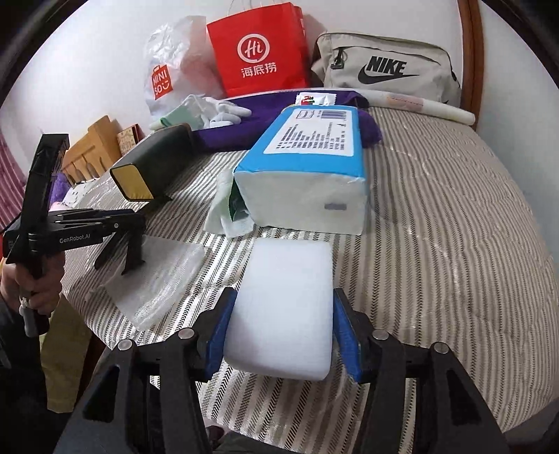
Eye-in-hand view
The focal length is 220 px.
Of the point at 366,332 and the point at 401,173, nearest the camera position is the point at 366,332.
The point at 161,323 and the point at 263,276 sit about ten centimetres from each other.
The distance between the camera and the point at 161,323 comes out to fourteen centimetres.
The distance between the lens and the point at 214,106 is thirty-five centimetres.
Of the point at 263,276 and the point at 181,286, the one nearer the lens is the point at 263,276.
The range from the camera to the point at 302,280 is eleven centimetres.
